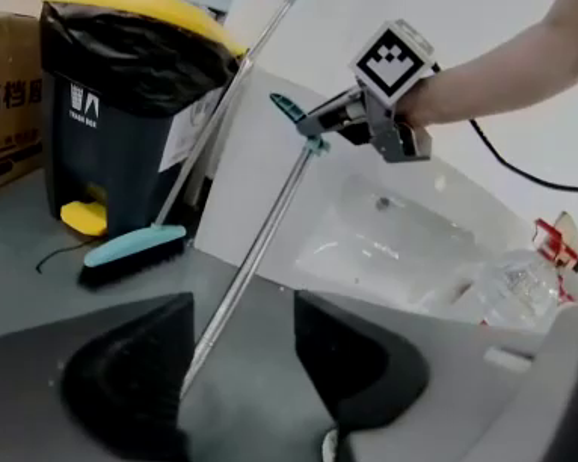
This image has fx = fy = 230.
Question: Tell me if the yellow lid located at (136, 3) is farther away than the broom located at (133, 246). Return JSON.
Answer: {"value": false}

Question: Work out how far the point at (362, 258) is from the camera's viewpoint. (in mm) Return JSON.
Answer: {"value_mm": 648}

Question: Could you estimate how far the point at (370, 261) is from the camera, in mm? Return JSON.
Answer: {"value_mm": 655}

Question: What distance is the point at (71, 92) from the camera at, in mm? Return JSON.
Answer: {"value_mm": 245}

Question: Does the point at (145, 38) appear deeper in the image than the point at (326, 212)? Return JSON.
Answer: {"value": false}

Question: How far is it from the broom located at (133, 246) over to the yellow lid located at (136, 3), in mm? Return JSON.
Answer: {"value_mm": 446}

